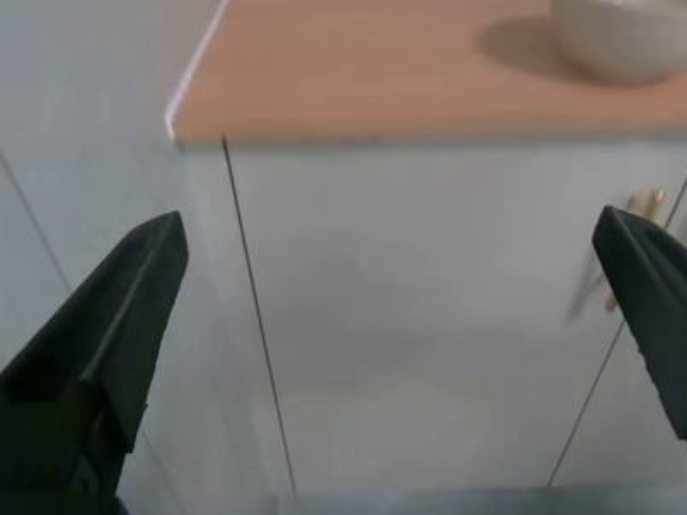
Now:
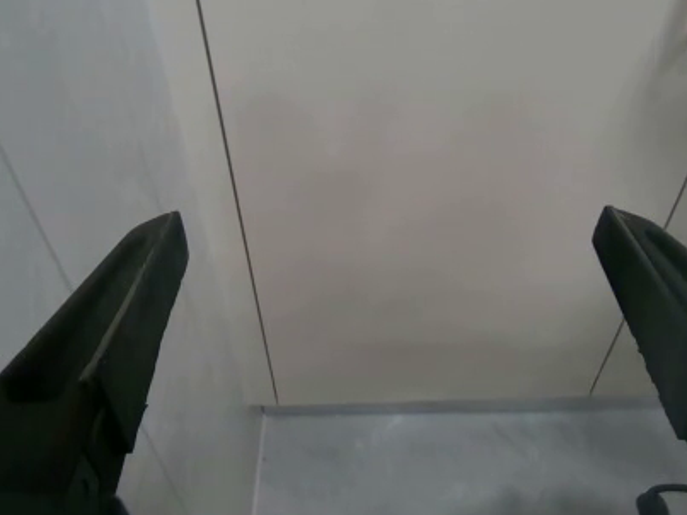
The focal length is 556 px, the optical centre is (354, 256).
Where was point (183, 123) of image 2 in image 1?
[232, 320]
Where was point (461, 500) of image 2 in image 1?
out of view
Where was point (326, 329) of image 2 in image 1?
[337, 444]
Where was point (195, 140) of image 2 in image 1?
[240, 330]
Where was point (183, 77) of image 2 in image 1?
[234, 295]
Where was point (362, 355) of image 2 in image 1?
[365, 460]
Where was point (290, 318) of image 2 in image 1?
[308, 436]
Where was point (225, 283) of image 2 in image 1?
[258, 414]
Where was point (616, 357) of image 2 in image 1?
[572, 463]
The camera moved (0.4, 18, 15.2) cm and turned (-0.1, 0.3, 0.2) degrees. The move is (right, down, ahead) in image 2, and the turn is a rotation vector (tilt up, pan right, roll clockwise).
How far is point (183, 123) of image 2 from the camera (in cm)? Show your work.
Same point in image 1: (232, 320)
Lens distortion: small
Corrected for the turn = (232, 320) rotated by (0.1, -0.3, -0.2) degrees = (229, 320)
Shift in y = 320 - 123 = 197 px
Pixels from centre = 320 - 256 = 64 px
Depth = (focal length × move down - pixels from centre × move ahead) / shift = (556 × 18 - 64 × 15.2) / 197 = (10008 - 972.8) / 197 = 9035.2 / 197 = 45.9 cm
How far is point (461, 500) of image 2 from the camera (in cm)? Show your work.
Same point in image 1: out of view, so can't triangulate
Estimated depth ≈ 73.0 cm
